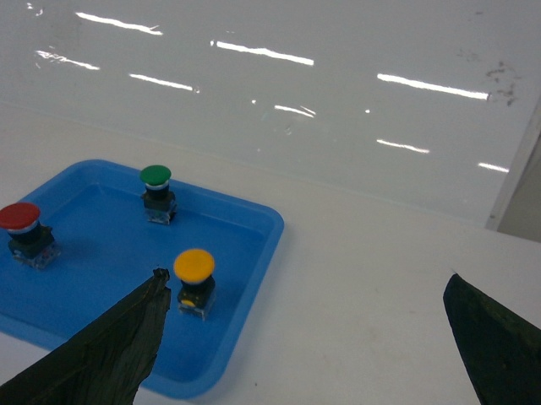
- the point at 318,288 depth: 0.413 m
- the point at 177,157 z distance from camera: 0.598 m
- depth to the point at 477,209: 0.557 m
